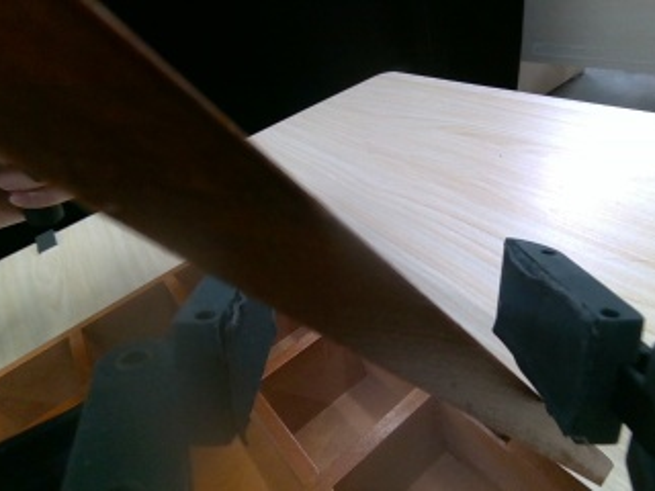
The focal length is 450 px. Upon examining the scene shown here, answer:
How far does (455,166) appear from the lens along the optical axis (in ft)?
1.375

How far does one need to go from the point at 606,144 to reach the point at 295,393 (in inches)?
13.68

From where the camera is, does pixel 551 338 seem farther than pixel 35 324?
No

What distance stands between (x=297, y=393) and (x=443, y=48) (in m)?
1.067

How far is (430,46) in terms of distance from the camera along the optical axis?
1063 millimetres

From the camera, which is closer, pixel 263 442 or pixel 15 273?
pixel 263 442

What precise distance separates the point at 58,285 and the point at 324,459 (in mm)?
341

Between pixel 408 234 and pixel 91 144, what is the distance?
0.323 meters

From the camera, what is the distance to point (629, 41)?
54.95 inches

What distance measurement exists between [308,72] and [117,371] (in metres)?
0.952

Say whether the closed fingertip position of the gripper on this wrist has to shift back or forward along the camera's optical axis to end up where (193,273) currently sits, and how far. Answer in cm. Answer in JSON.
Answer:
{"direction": "forward", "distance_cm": 19.8}

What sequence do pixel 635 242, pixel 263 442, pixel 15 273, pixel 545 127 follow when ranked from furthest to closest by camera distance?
pixel 15 273 > pixel 545 127 > pixel 635 242 > pixel 263 442

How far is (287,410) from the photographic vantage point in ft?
0.781

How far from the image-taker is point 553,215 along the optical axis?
326 mm

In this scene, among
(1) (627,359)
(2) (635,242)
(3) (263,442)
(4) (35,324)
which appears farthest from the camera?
(4) (35,324)

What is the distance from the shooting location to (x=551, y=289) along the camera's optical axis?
7.8cm

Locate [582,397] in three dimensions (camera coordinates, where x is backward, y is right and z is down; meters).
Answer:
(-0.071, 0.042, 0.025)

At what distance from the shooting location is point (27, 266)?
48.8cm

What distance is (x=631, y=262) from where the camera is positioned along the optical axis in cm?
27.2

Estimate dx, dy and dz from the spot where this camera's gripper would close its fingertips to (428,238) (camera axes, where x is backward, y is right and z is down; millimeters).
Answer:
(-234, 65, -12)

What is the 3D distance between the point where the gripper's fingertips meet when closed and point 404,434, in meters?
0.102

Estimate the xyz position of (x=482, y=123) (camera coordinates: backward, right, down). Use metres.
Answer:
(-0.475, 0.168, -0.133)

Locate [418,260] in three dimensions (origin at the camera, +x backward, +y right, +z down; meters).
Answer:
(-0.327, 0.068, 0.011)

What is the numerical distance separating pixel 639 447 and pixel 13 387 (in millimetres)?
311

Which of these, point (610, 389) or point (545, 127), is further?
point (545, 127)

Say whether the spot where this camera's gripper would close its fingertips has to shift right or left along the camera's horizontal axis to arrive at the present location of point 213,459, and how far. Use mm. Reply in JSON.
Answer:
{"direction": "left", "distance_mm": 76}

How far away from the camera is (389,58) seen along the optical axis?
3.347ft
